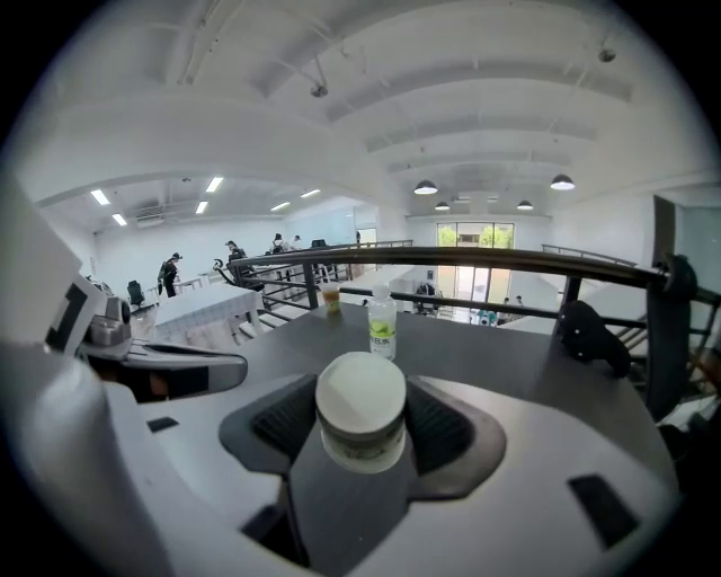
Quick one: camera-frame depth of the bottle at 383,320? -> Depth: 0.38 m.
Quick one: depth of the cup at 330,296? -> I'd say 0.74 m.
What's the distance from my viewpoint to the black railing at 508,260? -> 0.51 m, roughly.
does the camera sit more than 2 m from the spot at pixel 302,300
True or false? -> true
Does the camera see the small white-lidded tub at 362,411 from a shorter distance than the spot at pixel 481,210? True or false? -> true
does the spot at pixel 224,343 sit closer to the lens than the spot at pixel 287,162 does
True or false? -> true
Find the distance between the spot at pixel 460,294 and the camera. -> Roughly 6.43 m from the viewpoint.
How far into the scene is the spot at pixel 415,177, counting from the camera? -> Maybe 5.16 m.
